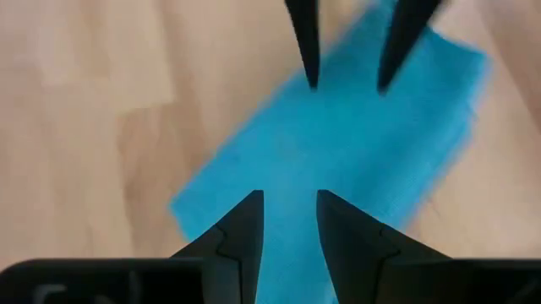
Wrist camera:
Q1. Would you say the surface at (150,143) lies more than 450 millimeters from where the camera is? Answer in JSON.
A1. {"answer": false}

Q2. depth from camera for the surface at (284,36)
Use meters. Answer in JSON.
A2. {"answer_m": 0.215}

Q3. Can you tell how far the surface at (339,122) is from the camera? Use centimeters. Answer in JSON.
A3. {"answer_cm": 19.5}

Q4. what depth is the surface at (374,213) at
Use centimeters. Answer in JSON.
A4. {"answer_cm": 18.0}

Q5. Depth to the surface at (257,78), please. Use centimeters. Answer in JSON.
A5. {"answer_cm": 20.6}

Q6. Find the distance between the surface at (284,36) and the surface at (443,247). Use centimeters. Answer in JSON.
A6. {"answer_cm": 19.2}

